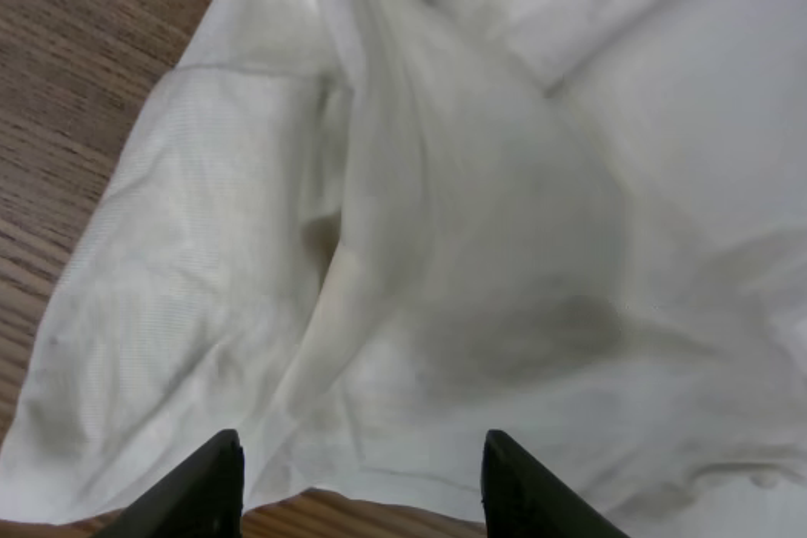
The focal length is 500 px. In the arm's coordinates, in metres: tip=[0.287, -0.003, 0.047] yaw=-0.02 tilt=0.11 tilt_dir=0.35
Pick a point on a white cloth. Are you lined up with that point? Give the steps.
White cloth: at (377, 278)
Going straight down, the gripper lands at: (344, 312)
Offset right in the image ≈ 0.010 m
Offset up in the image ≈ 0.010 m
Image right, in the arm's axes = (cos(yaw), sin(yaw)) = (cos(-0.02), sin(-0.02)) = (1.000, -0.020)
Image up, in the arm's axes = (-sin(yaw), cos(yaw)) = (0.020, 1.000)
Move = offset right · image right + offset up · image up = 0.010 · (1.000, -0.020) + 0.010 · (0.020, 1.000) = (0.010, 0.010) m
Goal = tip + move = (0.287, -0.003) + (0.010, 0.010) = (0.297, 0.007) m
Length of the move = √(0.010² + 0.010²) = 0.014 m
Lined up (within 0.02 m)? 0.014 < 0.02, so yes
